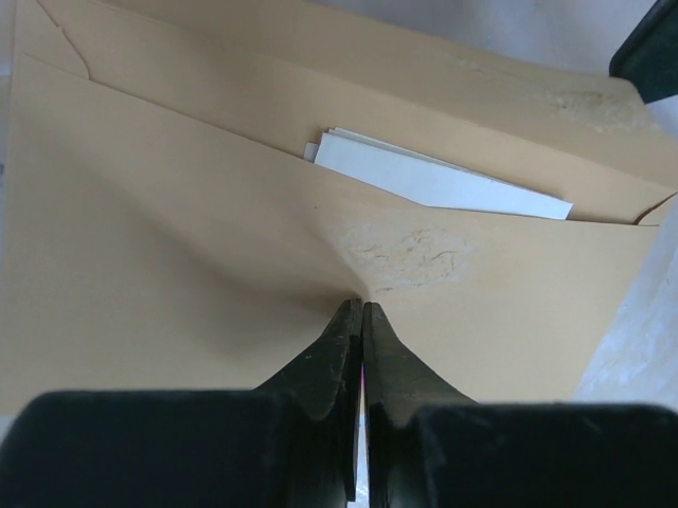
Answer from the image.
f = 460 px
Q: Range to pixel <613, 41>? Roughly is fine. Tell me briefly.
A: Pixel <613, 41> is at a depth of 15 centimetres.
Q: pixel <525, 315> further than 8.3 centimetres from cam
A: Yes.
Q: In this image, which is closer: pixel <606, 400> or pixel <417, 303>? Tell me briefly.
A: Of pixel <606, 400> and pixel <417, 303>, the camera is closer to pixel <417, 303>.
